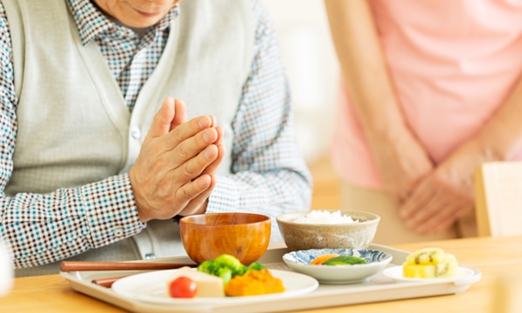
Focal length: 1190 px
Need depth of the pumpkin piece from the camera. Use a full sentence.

Relative to the camera, the pumpkin piece sits at a depth of 4.5 ft.

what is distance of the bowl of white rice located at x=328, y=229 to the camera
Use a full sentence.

The z-distance from the camera to the bowl of white rice located at x=328, y=229 is 5.1 ft.

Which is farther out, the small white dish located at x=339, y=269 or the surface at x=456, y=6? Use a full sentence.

Between the surface at x=456, y=6 and the small white dish located at x=339, y=269, the one that lies farther from the camera is the surface at x=456, y=6.

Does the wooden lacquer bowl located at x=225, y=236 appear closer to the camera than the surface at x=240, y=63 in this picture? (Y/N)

Y

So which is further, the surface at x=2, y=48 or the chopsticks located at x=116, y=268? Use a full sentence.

When the surface at x=2, y=48 and the chopsticks located at x=116, y=268 are compared by camera distance, the farther is the surface at x=2, y=48.

